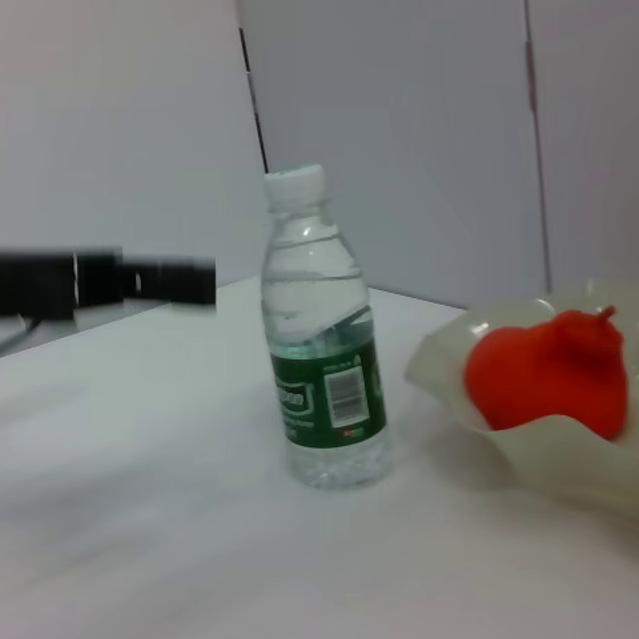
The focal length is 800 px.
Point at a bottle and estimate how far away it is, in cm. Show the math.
Position in the image: (325, 352)
Opposite edges: (290, 170), (349, 486)
Apparent span = sqrt((349 - 290)**2 + (486 - 170)**2) = 321 px
Physical span ~ 17.6 cm
Depth = focal length * physical span / apparent span = 800 * 17.6 / 321 = 43.9 cm
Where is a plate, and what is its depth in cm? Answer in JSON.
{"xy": [445, 366], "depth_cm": 47.9}
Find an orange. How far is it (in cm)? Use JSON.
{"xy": [545, 374], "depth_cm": 43.1}
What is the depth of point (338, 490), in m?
0.453
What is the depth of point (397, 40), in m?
0.670
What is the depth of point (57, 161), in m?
0.833
